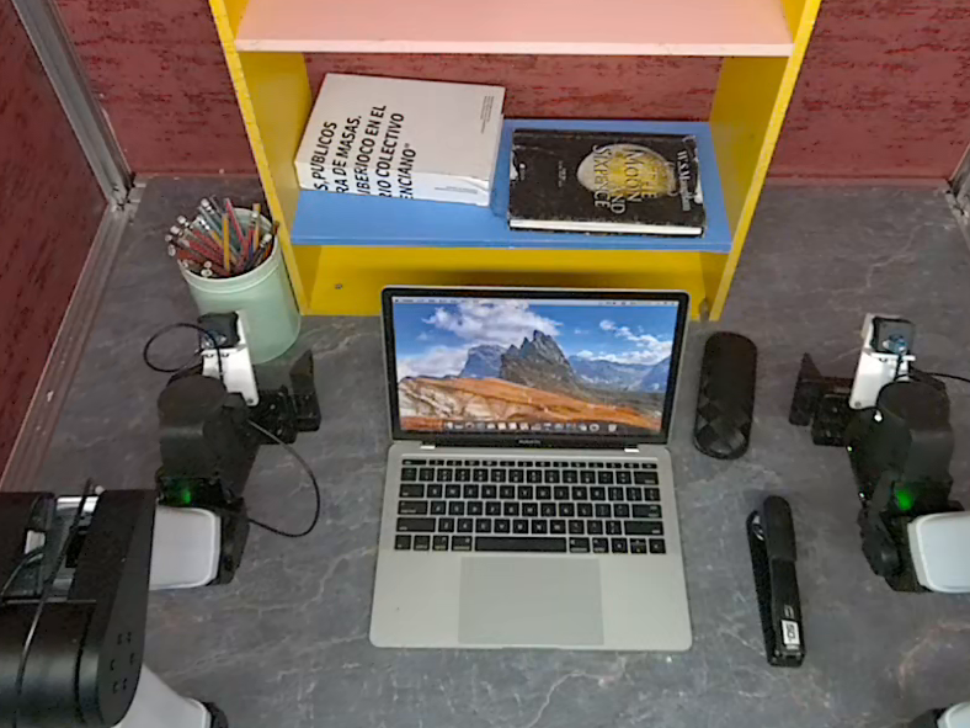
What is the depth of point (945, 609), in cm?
87.3
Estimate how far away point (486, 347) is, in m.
0.899
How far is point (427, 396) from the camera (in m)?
0.933
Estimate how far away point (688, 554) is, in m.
0.901
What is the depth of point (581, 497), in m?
0.933
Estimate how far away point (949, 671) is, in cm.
83.5
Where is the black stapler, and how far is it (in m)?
(784, 634), 0.821 m
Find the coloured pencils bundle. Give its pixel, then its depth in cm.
(222, 238), 96.7 cm
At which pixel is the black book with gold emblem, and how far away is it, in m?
(605, 184), 1.009 m
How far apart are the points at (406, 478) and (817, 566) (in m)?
0.429
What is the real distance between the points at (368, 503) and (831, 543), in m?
0.482
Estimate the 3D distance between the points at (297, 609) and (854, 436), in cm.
55.7
